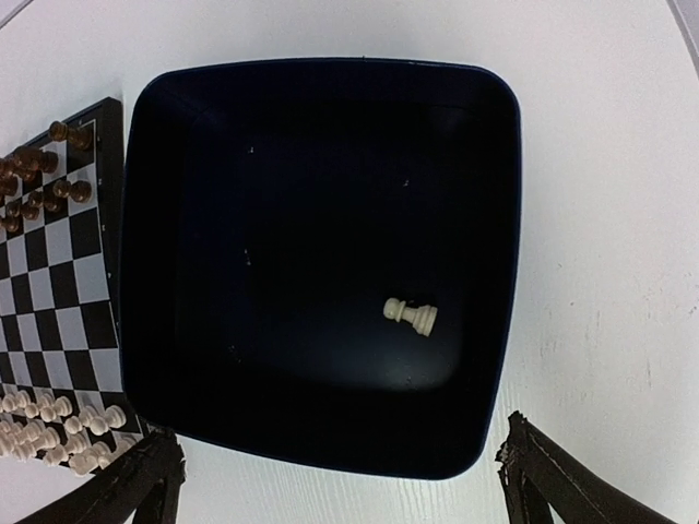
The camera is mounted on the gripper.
(1) Work out how much the end effector should move sideways and vertically to point at the dark blue tray at (x=304, y=191). I need it in inches. Number only. Positive means right and down.
Solution: [-0.7, -1.3]
(2) Along the tool's pointing axis, how far past the tip is the cream-white pawn at (x=423, y=316)? I need it in inches. Number only.
Solution: 3.7
(3) Is the cream-white pawn at (x=423, y=316) further left than the gripper is? Answer yes or no.
Solution: No
(4) Distance from the jaw tips to the dark blue tray at (x=304, y=191) along the approach axis? I need it in inches. Number only.
Solution: 5.6
(5) Is the board at (x=59, y=346) located at the right of the gripper, in this picture? Answer yes or no.
Solution: No
(6) Find the depth of the board at (x=59, y=346). I need it in inches. Number only.
Solution: 8.9
